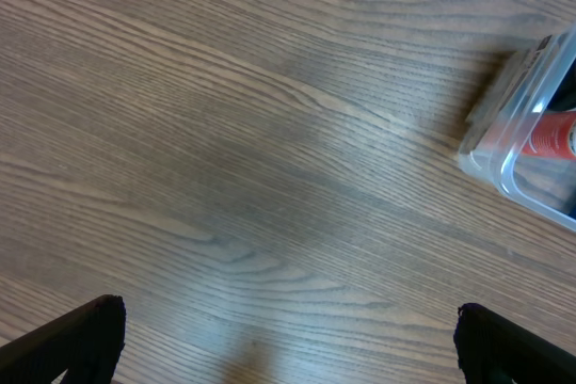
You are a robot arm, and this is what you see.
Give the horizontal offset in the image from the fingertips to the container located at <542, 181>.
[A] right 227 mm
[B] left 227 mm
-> A
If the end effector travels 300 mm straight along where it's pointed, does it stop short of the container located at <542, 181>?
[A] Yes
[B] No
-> B
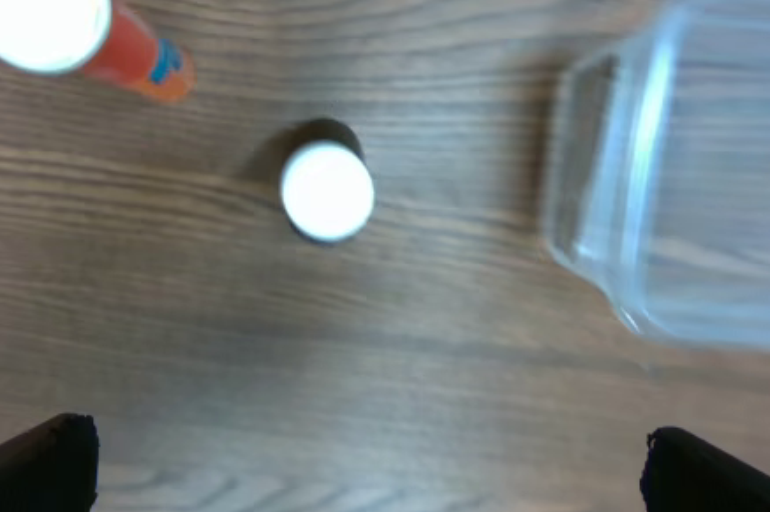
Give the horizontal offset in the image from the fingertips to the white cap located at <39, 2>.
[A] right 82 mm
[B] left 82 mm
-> B
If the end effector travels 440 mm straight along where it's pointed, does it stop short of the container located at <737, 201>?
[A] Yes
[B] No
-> B
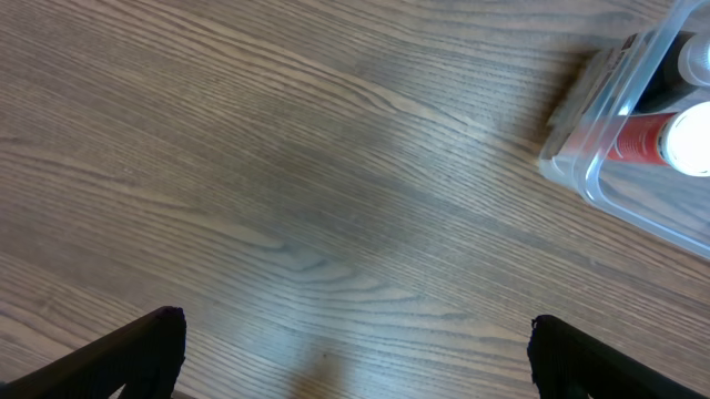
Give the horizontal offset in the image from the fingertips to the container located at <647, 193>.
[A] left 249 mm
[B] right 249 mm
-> B
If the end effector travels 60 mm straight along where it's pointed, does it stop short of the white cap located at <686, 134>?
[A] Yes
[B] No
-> A
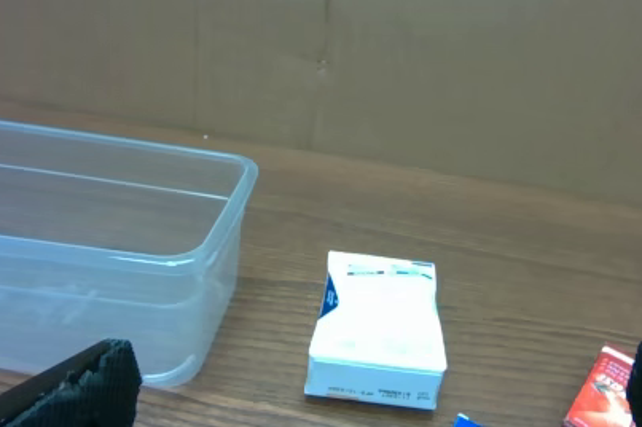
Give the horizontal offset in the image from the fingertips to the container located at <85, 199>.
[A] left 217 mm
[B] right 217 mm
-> A
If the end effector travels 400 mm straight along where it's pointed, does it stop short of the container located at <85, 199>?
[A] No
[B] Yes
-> A
